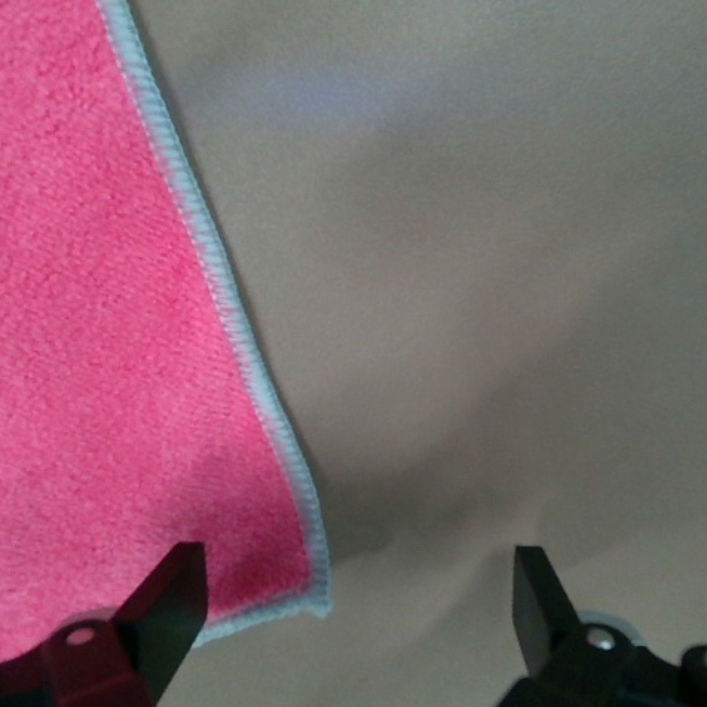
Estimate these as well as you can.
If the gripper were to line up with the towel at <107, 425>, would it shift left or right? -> left
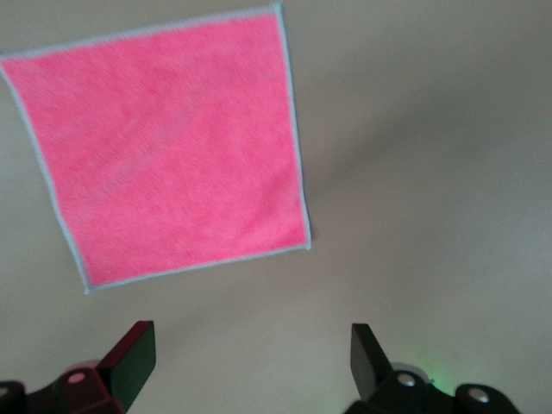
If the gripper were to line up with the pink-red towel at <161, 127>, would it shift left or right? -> left
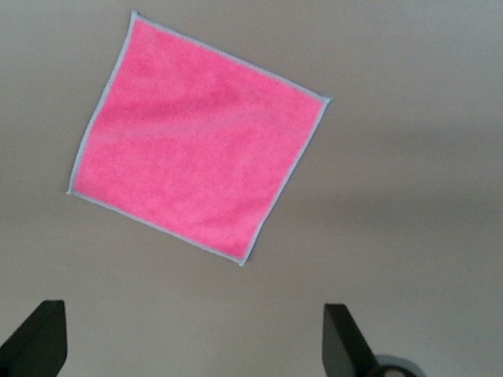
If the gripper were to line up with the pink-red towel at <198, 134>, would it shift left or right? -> left
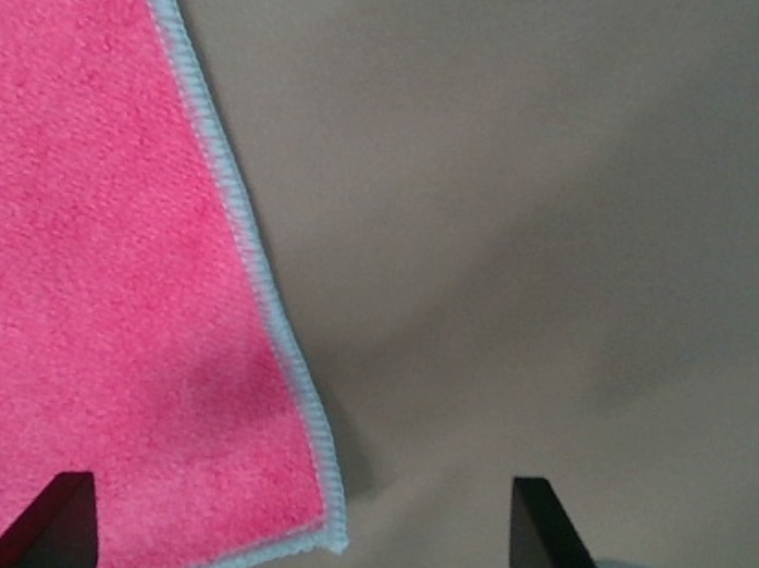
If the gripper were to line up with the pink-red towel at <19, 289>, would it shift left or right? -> left
